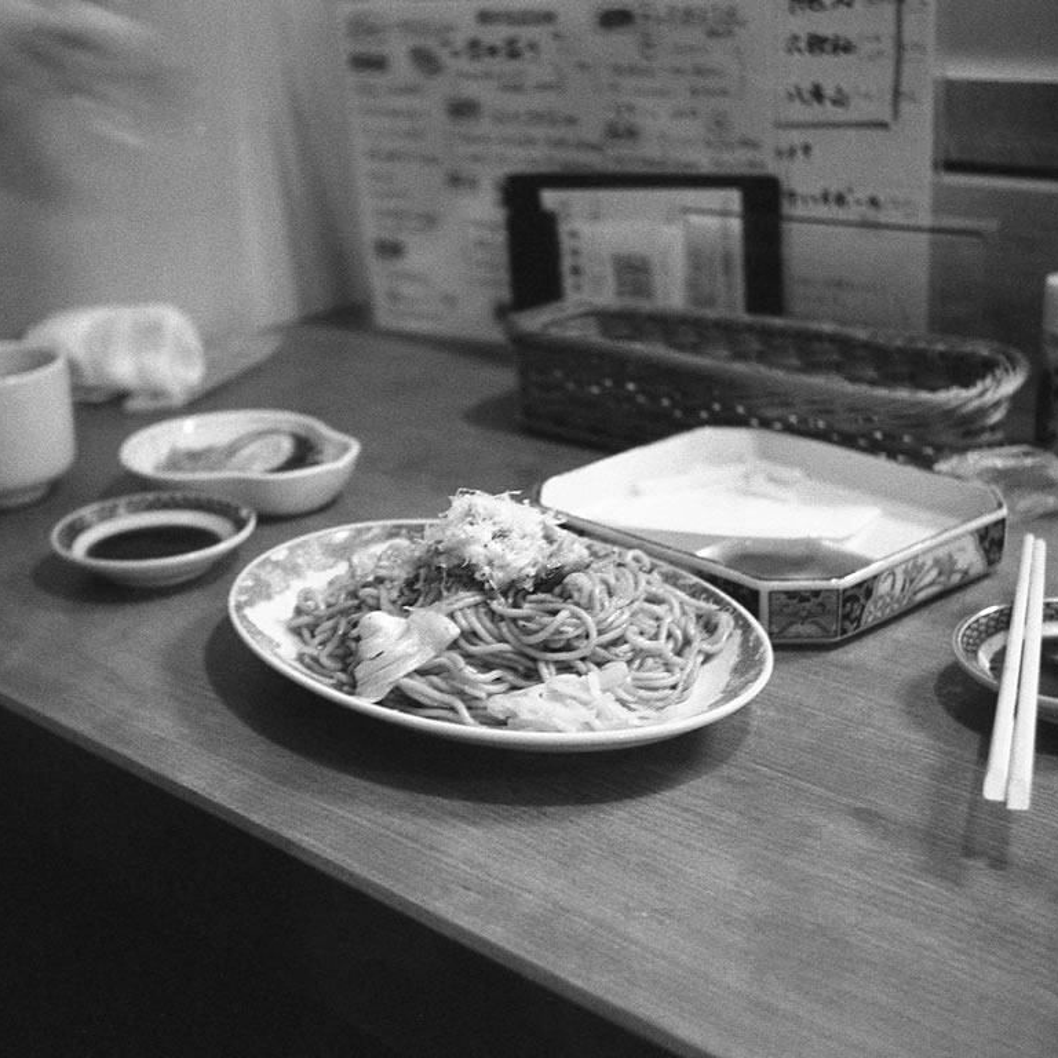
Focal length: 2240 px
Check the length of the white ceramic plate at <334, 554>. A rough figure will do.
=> Around 10 inches.
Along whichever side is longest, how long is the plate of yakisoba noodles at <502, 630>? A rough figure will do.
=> Around 9 inches.
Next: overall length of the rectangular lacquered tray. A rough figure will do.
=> Around 9 inches.
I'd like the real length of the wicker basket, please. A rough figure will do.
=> Around 11 inches.
